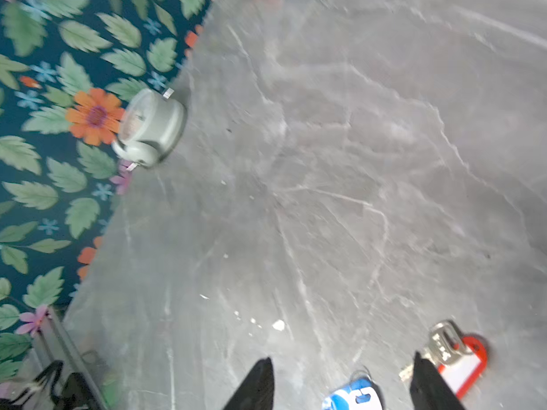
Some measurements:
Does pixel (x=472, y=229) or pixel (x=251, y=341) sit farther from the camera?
pixel (x=251, y=341)
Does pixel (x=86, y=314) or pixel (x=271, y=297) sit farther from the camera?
pixel (x=86, y=314)
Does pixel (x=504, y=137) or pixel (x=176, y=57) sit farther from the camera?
pixel (x=176, y=57)
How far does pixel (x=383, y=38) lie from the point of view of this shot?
around 32.5 centimetres
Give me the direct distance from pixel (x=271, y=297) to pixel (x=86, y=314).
around 41.3 centimetres
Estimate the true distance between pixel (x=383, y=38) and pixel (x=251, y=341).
around 34.2 centimetres
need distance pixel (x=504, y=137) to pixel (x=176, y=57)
around 73.3 centimetres
